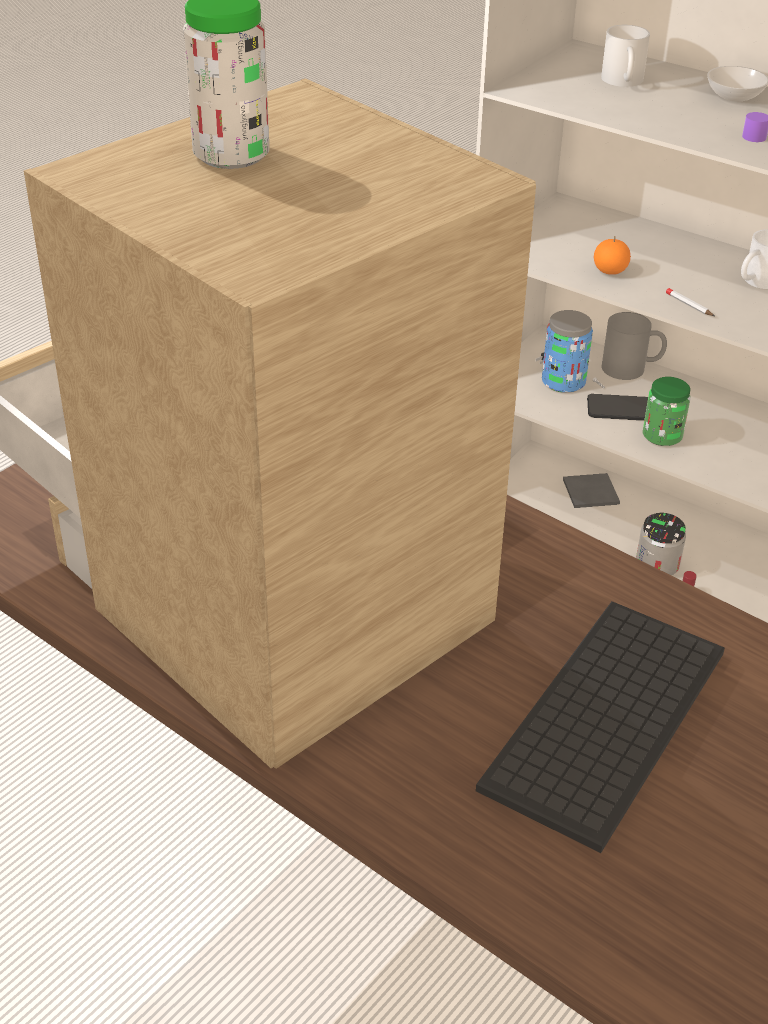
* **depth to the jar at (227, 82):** 3.6 ft
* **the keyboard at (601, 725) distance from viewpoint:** 4.3 ft
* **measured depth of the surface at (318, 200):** 3.6 ft
